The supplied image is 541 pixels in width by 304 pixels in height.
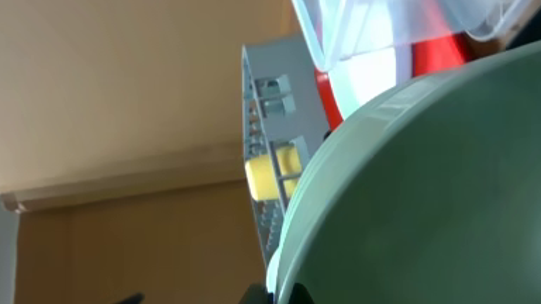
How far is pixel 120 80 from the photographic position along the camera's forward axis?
35.22 inches

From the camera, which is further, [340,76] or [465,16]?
[340,76]

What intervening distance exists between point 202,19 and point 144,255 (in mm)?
717

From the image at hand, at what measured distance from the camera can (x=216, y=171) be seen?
50.85 inches

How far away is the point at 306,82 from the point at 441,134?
20.10 inches

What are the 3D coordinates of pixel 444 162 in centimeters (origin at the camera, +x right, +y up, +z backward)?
(4.7, -0.3, -12.3)

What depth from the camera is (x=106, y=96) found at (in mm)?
931

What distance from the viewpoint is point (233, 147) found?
1221mm

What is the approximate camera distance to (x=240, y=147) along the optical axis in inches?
49.09

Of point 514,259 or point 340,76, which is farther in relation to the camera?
point 340,76

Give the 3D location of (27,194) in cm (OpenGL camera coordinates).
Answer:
(-66.8, -11.8, -126.4)

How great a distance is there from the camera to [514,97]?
0.112 meters

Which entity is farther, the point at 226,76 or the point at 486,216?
the point at 226,76

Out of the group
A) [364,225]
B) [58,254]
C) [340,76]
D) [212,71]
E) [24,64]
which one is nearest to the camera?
[364,225]

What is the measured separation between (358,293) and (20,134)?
3.413ft

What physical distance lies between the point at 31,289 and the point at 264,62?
966 mm

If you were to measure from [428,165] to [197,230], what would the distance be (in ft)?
3.899

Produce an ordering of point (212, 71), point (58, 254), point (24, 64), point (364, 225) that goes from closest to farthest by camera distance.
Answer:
point (364, 225)
point (24, 64)
point (212, 71)
point (58, 254)

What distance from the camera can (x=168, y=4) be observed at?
73.7 cm

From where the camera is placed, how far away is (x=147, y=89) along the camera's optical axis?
0.934 meters

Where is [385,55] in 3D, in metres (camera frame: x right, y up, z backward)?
(0.103, 0.086, -0.404)

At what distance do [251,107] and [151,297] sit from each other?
647 mm

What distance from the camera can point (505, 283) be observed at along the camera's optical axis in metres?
0.143
